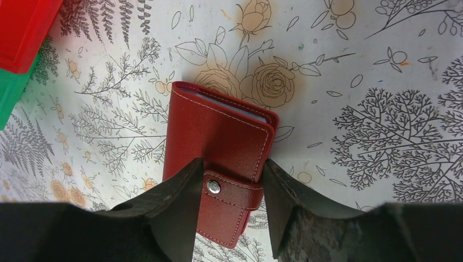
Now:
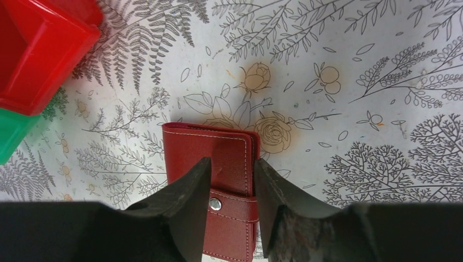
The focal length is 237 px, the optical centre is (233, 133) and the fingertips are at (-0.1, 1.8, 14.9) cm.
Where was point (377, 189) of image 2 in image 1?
[395, 146]
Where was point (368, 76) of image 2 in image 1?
[392, 1]
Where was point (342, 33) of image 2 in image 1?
out of view
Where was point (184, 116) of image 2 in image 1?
[176, 69]
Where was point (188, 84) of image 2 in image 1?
[179, 31]
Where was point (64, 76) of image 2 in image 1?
[46, 26]
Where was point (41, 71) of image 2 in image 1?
[19, 17]
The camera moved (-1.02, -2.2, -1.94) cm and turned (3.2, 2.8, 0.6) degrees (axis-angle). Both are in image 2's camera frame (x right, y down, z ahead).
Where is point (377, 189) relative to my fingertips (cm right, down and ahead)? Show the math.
In image 1: (395, 146)
Lens distortion: small
With the camera's turn undone = (395, 146) rotated by (-3.2, -2.8, -0.6) degrees = (379, 157)
Parallax in y = 157 - 189 = -32 px
Pixels from centre = 157 - 133 = 24 px
Depth = (focal length · move down - pixels from centre · move ahead) / parallax = (237 · (-2.2) - 24 · (-1.94)) / (-32) = (-521.4 - (-46.56)) / (-32) = -474.84 / (-32) = 14.8 cm
Right of the camera = (x - centre x) · depth / focal length = (377 - 233) · 14.8 / 237 = 9.0 cm
Down from the camera = (y - centre y) · depth / focal length = (189 - 133) · 14.8 / 237 = 3.5 cm
From the fingertips = (right, down, depth) - fingertips = (9.0, 3.5, 14.8) - (-0.1, 1.8, 14.9) = (9.1, 1.7, -0.1) cm
Between the fingers? no
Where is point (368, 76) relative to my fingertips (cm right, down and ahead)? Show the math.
In image 1: (392, 1)
Lens distortion: small
With the camera's turn undone = (392, 1) rotated by (-3.2, -2.8, -0.6) degrees = (370, 20)
Parallax in y = 20 - 76 = -56 px
Pixels from centre = 20 - 133 = -113 px
Depth = (focal length · move down - pixels from centre · move ahead) / parallax = (237 · (-2.2) - (-113) · (-1.94)) / (-56) = (-521.4 - 219.22) / (-56) = -740.62 / (-56) = 13.2 cm
Right of the camera = (x - centre x) · depth / focal length = (368 - 233) · 13.2 / 237 = 7.5 cm
Down from the camera = (y - centre y) · depth / focal length = (76 - 133) · 13.2 / 237 = -3.2 cm
From the fingertips = (right, down, depth) - fingertips = (7.5, -3.2, 13.2) - (-0.1, 1.8, 14.9) = (7.6, -5.0, -1.7) cm
Between the fingers? no
